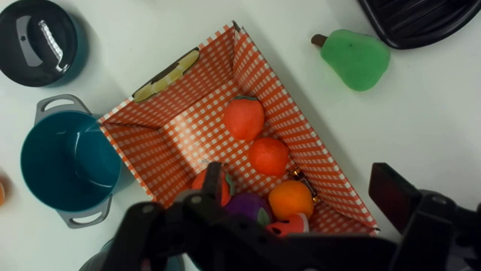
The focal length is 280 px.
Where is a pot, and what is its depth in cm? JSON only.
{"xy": [69, 162], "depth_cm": 36.8}
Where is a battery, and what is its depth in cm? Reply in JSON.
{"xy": [303, 178], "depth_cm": 36.2}
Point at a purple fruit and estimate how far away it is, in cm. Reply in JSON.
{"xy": [246, 207], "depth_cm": 31.7}
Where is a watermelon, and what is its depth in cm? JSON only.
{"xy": [292, 225], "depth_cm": 29.4}
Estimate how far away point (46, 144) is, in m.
0.33
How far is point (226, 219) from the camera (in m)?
0.10
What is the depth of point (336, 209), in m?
0.34
